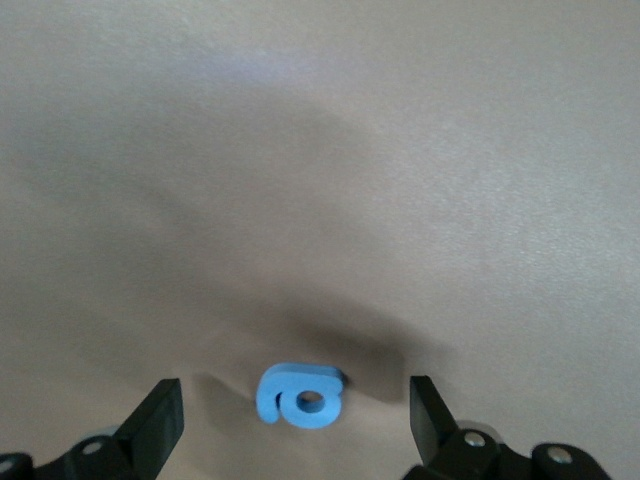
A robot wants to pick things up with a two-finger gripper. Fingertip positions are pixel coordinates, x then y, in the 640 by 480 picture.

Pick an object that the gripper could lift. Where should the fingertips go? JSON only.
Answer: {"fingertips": [[298, 443], [302, 339]]}

